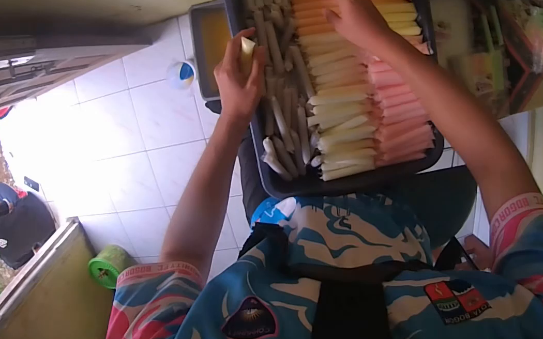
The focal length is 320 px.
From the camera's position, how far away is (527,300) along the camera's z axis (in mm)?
191

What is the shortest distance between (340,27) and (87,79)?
1364 millimetres

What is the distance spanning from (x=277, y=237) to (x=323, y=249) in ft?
0.266

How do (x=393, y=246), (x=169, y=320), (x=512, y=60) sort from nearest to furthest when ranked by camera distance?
1. (x=169, y=320)
2. (x=393, y=246)
3. (x=512, y=60)

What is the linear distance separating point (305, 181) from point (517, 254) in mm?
432

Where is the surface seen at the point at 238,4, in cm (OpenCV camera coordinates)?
(-6.2, -29.2, 51.2)

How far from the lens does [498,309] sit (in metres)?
0.198

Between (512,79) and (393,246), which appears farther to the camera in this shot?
(512,79)

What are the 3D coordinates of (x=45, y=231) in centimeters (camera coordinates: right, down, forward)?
(-163.3, 52.2, 186.1)

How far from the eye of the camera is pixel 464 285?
24.4cm

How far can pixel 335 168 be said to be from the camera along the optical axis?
61.6 centimetres

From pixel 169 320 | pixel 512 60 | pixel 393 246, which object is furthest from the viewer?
pixel 512 60

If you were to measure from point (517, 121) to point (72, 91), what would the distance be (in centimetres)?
213.5

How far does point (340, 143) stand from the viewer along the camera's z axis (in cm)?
59.6

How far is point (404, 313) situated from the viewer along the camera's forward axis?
0.231m

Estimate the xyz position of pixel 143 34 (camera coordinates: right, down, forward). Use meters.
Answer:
(-0.542, -0.544, 1.161)

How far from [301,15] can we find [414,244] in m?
0.462

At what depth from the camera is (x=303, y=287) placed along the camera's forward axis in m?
0.299

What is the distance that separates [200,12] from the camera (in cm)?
115.5

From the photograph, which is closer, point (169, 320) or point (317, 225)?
point (169, 320)

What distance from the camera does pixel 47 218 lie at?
1.925 meters

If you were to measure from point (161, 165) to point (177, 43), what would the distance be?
58.2cm

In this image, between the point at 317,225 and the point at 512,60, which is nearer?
the point at 317,225
